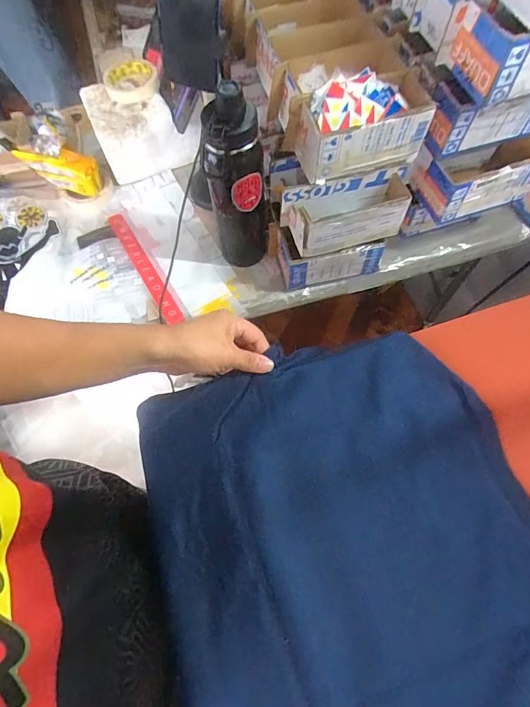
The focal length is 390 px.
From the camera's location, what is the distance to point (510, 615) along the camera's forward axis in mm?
346

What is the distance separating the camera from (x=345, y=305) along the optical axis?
1473 millimetres

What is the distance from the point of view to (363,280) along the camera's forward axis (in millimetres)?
674

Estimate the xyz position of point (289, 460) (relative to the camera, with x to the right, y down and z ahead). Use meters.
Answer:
(0.025, 0.110, 0.408)

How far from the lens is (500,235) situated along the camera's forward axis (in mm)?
691

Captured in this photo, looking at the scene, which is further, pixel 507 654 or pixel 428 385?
pixel 428 385

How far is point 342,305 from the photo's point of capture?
1470mm

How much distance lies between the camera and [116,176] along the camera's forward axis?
0.78 m

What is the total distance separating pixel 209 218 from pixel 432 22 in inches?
17.58

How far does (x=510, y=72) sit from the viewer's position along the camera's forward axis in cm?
43.6

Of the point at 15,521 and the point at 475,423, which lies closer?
the point at 15,521

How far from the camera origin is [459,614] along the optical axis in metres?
0.35

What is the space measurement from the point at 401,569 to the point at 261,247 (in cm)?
53.0

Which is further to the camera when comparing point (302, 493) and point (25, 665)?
point (302, 493)

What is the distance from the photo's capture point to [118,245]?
70.1 cm

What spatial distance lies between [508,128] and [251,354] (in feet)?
1.57

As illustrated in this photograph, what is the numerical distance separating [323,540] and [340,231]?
15.52 inches

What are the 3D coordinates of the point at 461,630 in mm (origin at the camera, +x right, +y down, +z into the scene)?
(172, 243, 345)

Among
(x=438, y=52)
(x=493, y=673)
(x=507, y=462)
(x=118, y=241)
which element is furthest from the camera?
(x=118, y=241)

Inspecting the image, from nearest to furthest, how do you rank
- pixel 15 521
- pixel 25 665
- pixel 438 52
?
pixel 25 665 → pixel 15 521 → pixel 438 52

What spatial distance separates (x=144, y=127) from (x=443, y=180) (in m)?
0.51

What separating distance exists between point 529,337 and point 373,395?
0.684 feet

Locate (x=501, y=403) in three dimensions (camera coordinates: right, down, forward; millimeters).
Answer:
(265, 57, 441)
